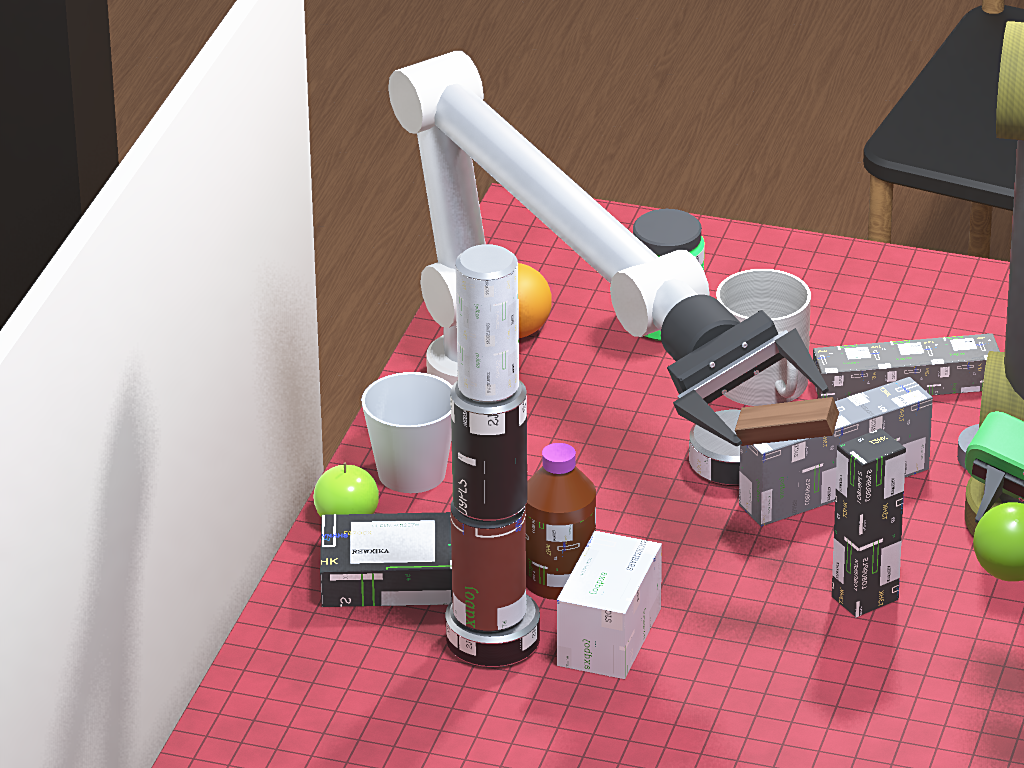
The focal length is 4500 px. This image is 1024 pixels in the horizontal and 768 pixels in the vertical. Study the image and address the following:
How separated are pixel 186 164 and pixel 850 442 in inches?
30.38

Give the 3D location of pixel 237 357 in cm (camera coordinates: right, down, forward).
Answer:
(-28.4, -2.7, 464.7)

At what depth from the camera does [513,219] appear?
4.66 meters

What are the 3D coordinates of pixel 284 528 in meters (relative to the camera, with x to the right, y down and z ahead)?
(-0.248, 0.157, 4.903)

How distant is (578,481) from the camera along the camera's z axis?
407.0 cm

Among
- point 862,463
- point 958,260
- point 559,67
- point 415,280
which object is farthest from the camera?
point 559,67

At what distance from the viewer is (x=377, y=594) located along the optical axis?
4104 millimetres

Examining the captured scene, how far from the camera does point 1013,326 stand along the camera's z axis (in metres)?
4.06

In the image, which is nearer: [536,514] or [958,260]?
[536,514]

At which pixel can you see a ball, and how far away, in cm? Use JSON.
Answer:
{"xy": [1001, 542], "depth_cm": 376.0}

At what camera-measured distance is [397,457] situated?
13.868ft

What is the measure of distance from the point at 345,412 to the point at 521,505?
178.2 cm

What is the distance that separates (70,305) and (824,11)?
260.6 centimetres

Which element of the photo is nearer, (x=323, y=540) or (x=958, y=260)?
(x=323, y=540)

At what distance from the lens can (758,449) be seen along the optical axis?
4165 millimetres

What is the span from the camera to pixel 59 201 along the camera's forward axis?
5368 millimetres

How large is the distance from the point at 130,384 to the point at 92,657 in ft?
0.88

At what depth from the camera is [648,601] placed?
405.2 centimetres
